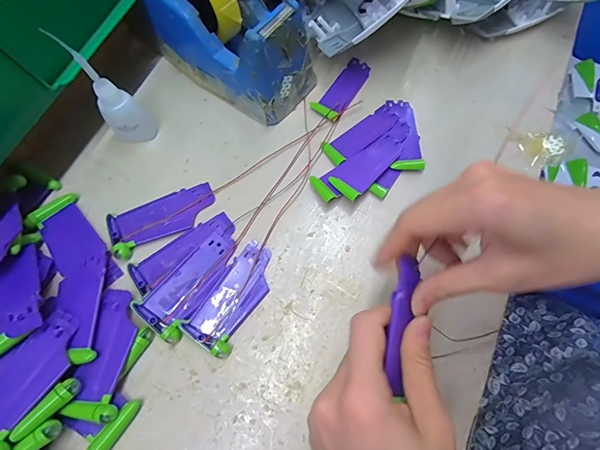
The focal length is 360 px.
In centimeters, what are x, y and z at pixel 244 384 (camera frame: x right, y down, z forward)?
(-4.2, 12.2, 28.3)

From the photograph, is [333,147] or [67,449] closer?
[67,449]

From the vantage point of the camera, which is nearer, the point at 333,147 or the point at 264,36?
the point at 264,36

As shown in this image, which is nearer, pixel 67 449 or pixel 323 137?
pixel 67 449

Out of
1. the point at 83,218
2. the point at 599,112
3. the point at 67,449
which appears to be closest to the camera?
the point at 67,449

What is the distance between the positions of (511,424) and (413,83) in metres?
0.371

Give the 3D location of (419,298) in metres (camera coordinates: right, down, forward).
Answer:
(0.070, 0.043, 0.207)

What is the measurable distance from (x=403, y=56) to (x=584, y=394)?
38.3 centimetres

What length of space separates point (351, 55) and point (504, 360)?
14.35 inches

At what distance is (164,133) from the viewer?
14.19 inches

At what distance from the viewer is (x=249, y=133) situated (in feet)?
1.171

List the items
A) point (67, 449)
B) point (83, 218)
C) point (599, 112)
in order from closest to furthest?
1. point (67, 449)
2. point (83, 218)
3. point (599, 112)

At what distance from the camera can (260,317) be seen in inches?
11.77

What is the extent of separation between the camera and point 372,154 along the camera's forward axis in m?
0.335

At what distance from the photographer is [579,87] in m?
0.594

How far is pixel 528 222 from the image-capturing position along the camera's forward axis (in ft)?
0.533

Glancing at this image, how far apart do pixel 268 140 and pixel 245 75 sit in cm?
6.2

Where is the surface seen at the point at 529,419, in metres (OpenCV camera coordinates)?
(0.234, 0.198, 0.350)

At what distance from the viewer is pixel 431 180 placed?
329mm

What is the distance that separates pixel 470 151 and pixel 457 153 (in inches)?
0.54

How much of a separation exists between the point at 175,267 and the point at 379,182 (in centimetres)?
19.0

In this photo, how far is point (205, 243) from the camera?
0.310 meters

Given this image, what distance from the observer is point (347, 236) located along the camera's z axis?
12.56 inches
